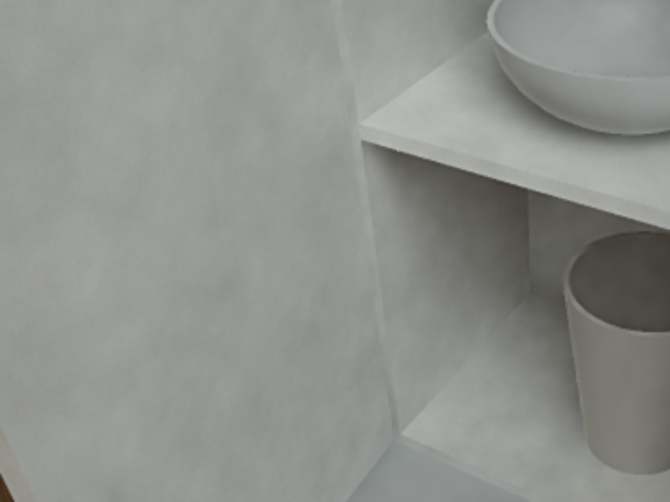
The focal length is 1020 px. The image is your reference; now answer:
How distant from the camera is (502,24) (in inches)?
18.79

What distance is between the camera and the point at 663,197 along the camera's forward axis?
1.332 feet

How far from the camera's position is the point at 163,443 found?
430mm

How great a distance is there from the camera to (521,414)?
0.60m
